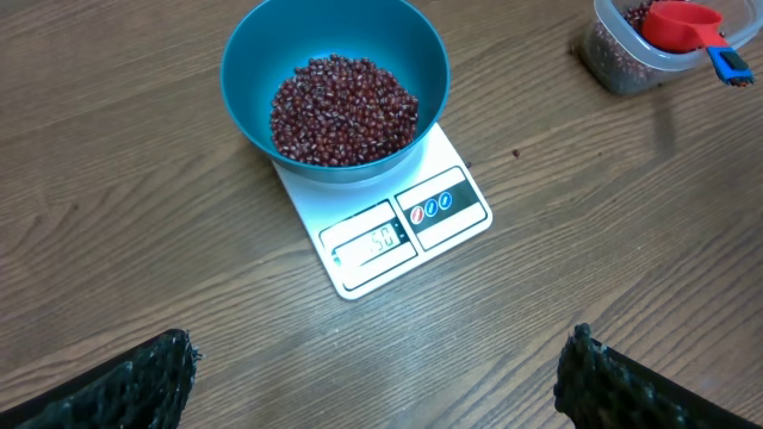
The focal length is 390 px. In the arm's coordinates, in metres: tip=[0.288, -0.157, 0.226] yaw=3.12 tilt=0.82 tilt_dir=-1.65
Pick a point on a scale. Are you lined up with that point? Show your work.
Scale: at (385, 221)
Spot straight below the gripper: (362, 360)
Gap right in the image ≈ 0.016 m
Gap up in the image ≈ 0.111 m
Image right, in the arm's axes = (cos(yaw), sin(yaw)) = (cos(3.12), sin(3.12)) = (-1.000, 0.022)
Image up, in the arm's axes = (-sin(yaw), cos(yaw)) = (-0.022, -1.000)
Move = gap right × image right + gap up × image up = 0.016 × (-1.000, 0.022) + 0.111 × (-0.022, -1.000) = (-0.018, -0.111) m
Target = tip + move = (0.288, -0.157) + (-0.018, -0.111) = (0.270, -0.268) m
Length of the move = √((-0.018)² + (-0.111)²) = 0.112 m
Lined up (within 0.02 m)? 0.112 ≥ 0.02, so no
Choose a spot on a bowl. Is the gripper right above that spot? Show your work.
Bowl: at (290, 31)
Spot straight below the gripper: (362, 360)
Gap right in the image ≈ -0.071 m
Gap up in the image ≈ 0.259 m
Image right, in the arm's axes = (cos(yaw), sin(yaw)) = (cos(3.12), sin(3.12)) = (-1.000, 0.022)
Image up, in the arm's axes = (-sin(yaw), cos(yaw)) = (-0.022, -1.000)
Move = gap right × image right + gap up × image up = -0.071 × (-1.000, 0.022) + 0.259 × (-0.022, -1.000) = (0.065, -0.261) m
Target = tip + move = (0.288, -0.157) + (0.065, -0.261) = (0.353, -0.418) m
Length of the move = √(0.065² + (-0.261)²) = 0.269 m
Lined up (within 0.02 m)? 0.269 ≥ 0.02, so no
